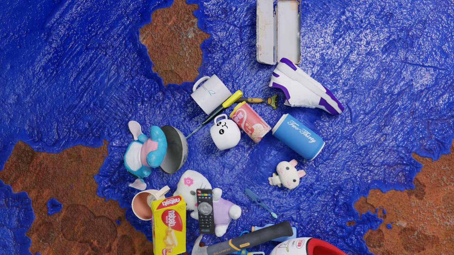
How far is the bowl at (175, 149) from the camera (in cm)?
100.1
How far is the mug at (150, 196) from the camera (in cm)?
98.9
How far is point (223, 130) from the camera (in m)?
0.958
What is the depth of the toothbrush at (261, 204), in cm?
100.1
